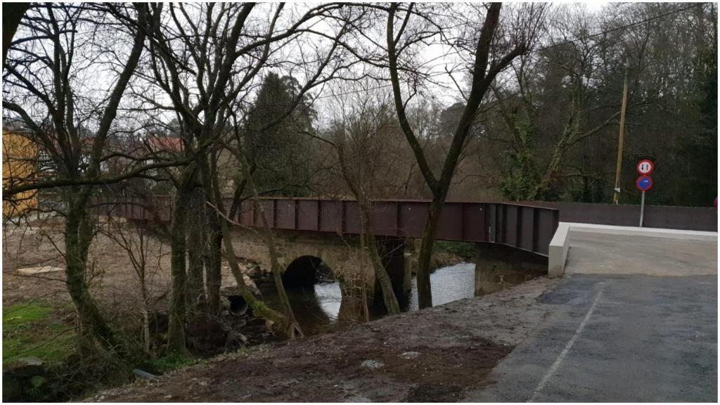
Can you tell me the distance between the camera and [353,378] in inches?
201

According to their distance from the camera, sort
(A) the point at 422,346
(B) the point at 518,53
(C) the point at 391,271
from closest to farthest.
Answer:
(A) the point at 422,346 < (B) the point at 518,53 < (C) the point at 391,271

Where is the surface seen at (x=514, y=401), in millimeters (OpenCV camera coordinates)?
(1264, 1633, 4387)

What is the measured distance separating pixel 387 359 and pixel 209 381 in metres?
1.83

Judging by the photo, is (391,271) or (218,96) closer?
(218,96)

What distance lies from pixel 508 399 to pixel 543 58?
28237 mm

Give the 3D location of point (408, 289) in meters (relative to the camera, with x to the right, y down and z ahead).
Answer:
(2.36, 4.25, 26.23)

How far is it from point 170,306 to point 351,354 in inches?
301

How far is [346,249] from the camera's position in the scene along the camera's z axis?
2334 cm

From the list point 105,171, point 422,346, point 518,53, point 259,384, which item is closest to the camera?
point 259,384

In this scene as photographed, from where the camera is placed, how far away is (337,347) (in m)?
6.30

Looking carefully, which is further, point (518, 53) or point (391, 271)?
point (391, 271)

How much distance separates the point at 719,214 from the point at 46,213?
12.9 meters

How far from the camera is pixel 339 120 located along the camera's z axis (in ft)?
72.7

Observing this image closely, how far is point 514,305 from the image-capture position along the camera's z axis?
27.9 ft

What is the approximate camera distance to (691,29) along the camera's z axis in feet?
96.2

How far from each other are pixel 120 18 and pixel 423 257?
30.5ft

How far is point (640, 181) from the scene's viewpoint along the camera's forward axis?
18.7m

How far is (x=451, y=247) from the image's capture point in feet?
115

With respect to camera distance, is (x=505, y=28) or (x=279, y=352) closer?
(x=279, y=352)

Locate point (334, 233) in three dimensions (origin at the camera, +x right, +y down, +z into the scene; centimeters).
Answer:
(-113, 137, 2350)

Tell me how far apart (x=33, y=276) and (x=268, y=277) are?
1573 centimetres

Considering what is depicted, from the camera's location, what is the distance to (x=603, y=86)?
30453 mm
